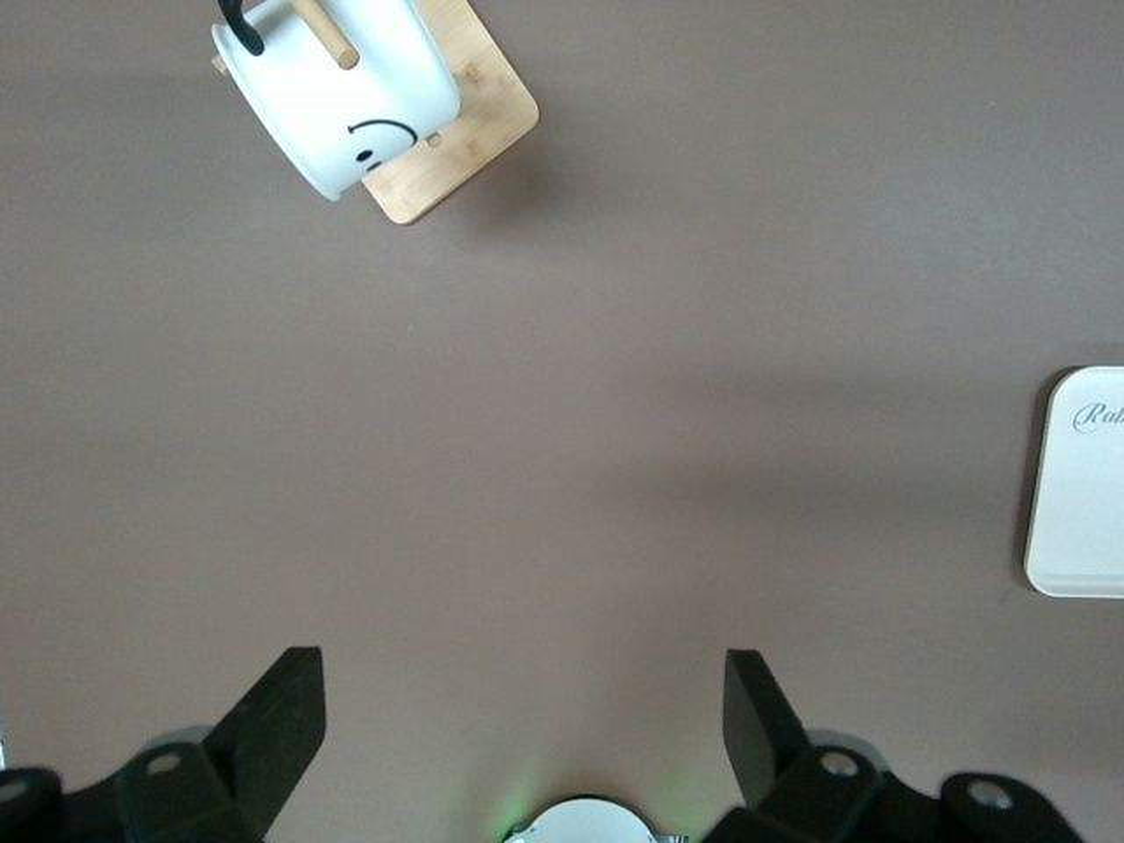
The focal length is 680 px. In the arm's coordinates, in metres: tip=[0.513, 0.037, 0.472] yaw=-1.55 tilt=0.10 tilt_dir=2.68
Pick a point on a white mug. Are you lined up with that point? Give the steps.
White mug: at (341, 115)
Going straight down, the gripper lands at: (581, 402)
Gap right in the picture ≈ -0.100 m
Gap up in the picture ≈ 0.180 m
Picture right, in the arm's axes = (cos(yaw), sin(yaw)) = (cos(-1.55), sin(-1.55)) = (0.021, -1.000)
Picture up, in the arm's axes = (-sin(yaw), cos(yaw)) = (1.000, 0.021)
Move = gap right · picture right + gap up · picture up = -0.100 · (0.021, -1.000) + 0.180 · (1.000, 0.021) = (0.178, 0.104) m
New position = tip + move = (0.513, 0.037) + (0.178, 0.104) = (0.691, 0.141) m
Distance to move = √(0.178² + 0.104²) = 0.206 m
Lined up (within 0.02 m)? 0.206 ≥ 0.02, so no
